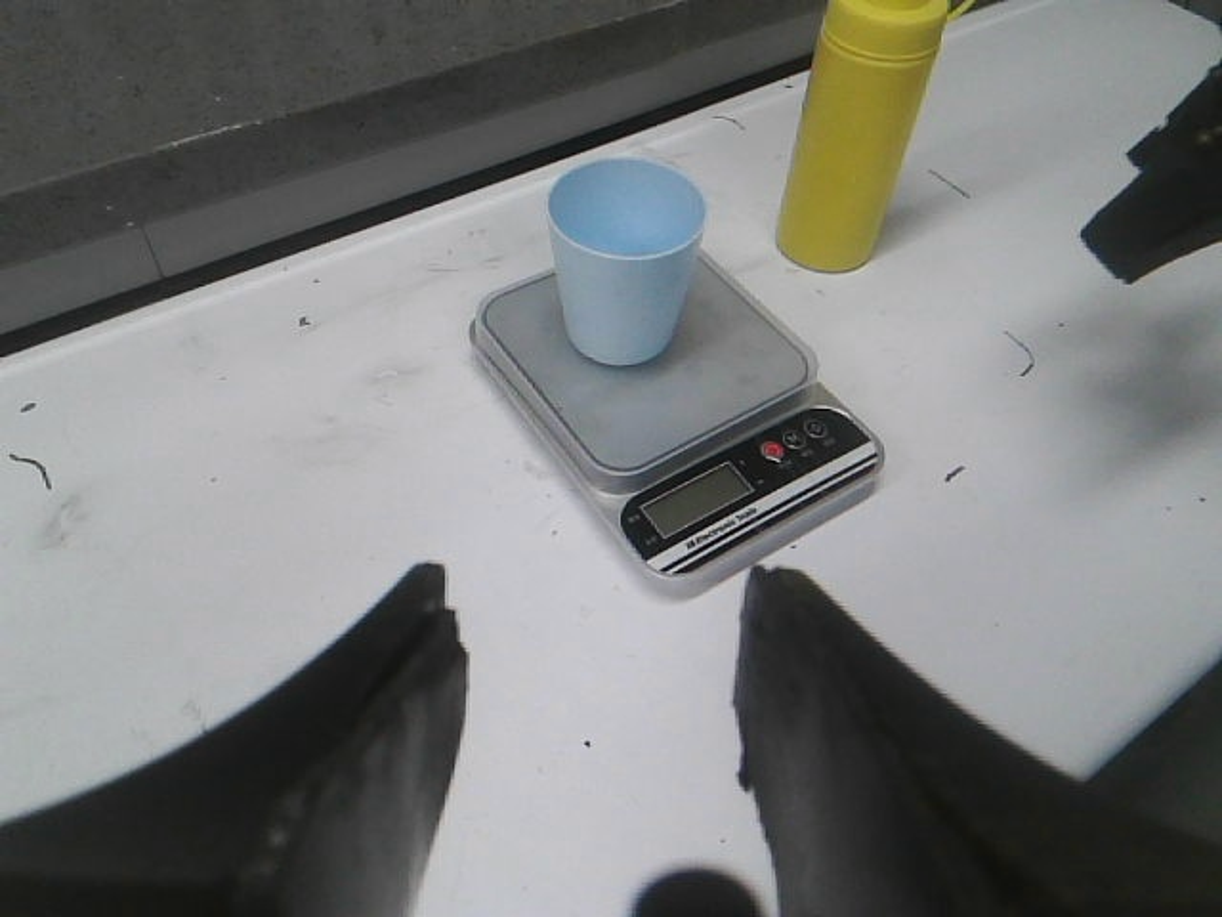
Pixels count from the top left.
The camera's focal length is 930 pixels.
<question>What does the cup @ column 625, row 218 measure across? (Unit: cm) A rough figure will do.</question>
<answer>6</answer>
<question>How big is the cup @ column 625, row 218 along its longest side? (Unit: cm) A rough figure will do.</question>
<answer>10</answer>
<question>What is the true 3D distance from the bottle @ column 875, row 48 to the cup @ column 625, row 218? (Unit: cm) A rough figure will do.</question>
<answer>16</answer>
<question>Tell me the distance from the viewpoint to the cup @ column 625, row 218. (Unit: cm) A rough figure will do.</question>
<answer>46</answer>
